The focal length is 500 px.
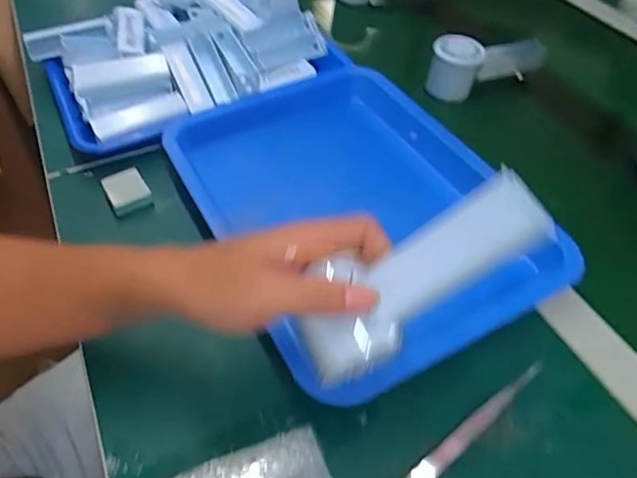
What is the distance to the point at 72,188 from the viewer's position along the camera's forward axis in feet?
1.608

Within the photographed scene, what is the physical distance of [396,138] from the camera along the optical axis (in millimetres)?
539

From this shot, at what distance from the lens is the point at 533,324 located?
401 mm

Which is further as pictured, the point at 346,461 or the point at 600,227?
the point at 600,227

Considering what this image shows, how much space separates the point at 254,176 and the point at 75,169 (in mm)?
189

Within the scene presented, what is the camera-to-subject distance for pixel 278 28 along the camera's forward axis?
59.2 cm

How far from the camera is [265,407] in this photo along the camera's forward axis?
0.372 meters

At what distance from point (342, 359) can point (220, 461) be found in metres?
0.128

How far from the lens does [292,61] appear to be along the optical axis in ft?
1.901

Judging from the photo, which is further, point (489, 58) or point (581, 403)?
point (489, 58)

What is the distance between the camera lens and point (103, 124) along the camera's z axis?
19.88 inches

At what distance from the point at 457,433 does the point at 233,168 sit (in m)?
0.334

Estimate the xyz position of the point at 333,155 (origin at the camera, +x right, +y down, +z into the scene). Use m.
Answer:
(0.015, -0.093, 0.553)

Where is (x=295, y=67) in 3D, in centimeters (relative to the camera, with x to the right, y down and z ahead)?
(-2.9, -20.3, 57.9)

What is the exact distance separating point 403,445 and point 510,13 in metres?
0.760

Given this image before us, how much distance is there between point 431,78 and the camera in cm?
60.5

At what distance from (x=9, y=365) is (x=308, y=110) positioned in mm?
435

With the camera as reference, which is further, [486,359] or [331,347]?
[486,359]

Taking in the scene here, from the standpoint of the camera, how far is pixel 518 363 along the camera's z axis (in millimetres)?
386

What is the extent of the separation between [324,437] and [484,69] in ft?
1.499

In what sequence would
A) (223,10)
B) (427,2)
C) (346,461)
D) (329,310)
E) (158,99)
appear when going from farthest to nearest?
(427,2), (223,10), (158,99), (346,461), (329,310)

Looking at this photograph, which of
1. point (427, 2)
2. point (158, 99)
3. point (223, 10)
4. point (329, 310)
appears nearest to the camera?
point (329, 310)

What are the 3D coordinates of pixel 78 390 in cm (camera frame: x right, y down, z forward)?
(-25.9, 16.2, 52.7)
